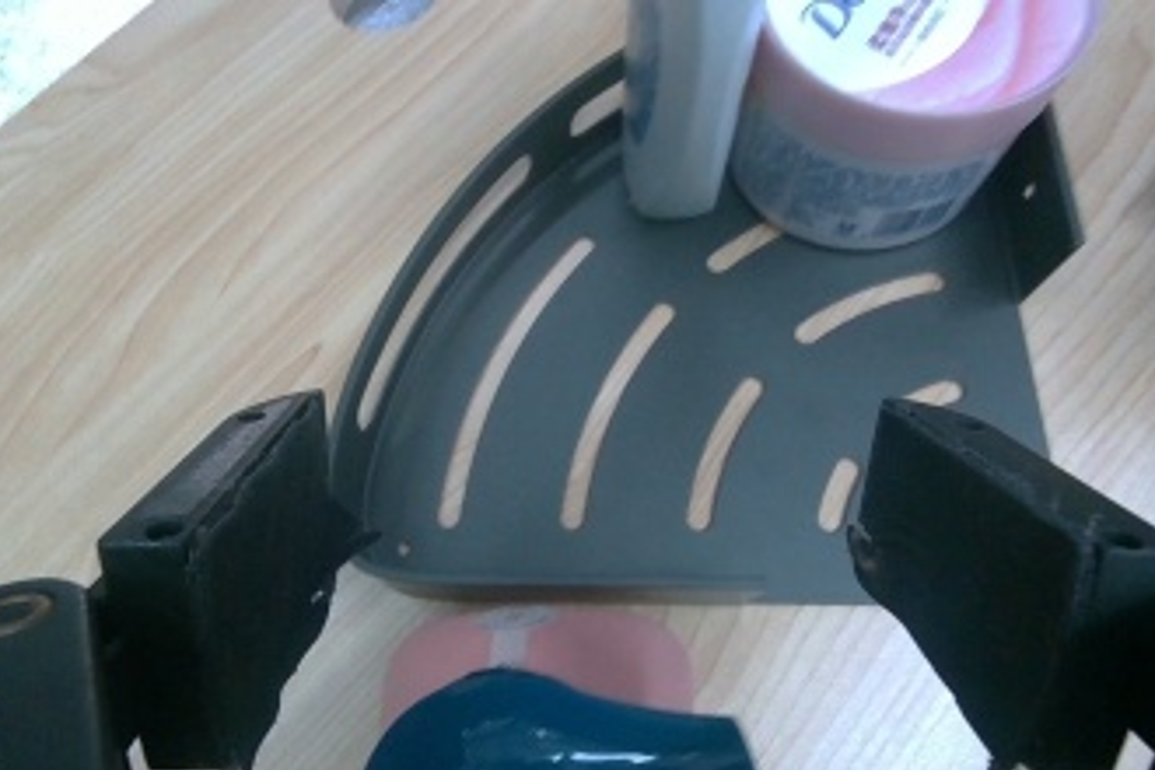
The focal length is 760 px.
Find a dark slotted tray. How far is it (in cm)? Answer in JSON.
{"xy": [498, 337], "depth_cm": 27.0}
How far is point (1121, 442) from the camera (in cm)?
24.1
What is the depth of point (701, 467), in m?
0.248
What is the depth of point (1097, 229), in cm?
26.7
